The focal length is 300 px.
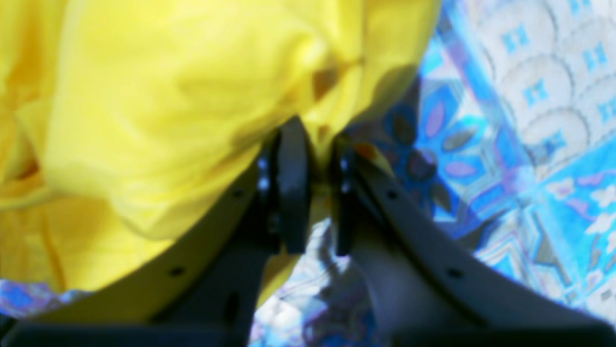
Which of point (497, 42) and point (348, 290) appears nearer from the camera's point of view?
point (497, 42)

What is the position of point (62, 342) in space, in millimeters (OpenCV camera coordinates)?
(-31, 22, 39)

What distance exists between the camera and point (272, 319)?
0.641 feet

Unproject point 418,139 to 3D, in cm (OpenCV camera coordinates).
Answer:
(5.7, -1.8, 15.2)

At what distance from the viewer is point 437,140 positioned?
152mm

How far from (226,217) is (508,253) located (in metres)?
0.17

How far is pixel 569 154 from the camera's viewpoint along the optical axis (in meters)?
0.15

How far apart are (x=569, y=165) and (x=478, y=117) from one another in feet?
0.19

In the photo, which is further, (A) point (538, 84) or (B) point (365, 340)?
(B) point (365, 340)

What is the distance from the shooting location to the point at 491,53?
0.14 metres

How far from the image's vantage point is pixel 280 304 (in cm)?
19.1

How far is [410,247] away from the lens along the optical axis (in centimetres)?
6.5

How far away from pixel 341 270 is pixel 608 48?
0.17 meters

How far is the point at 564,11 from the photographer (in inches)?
5.09

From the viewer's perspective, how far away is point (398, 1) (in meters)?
0.11

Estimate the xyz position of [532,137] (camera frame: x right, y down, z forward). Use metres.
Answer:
(0.115, -0.018, 0.150)

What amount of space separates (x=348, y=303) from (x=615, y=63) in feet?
0.61

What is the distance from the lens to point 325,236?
172 millimetres

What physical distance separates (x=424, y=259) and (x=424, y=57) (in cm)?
11.0

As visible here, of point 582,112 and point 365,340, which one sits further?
point 365,340
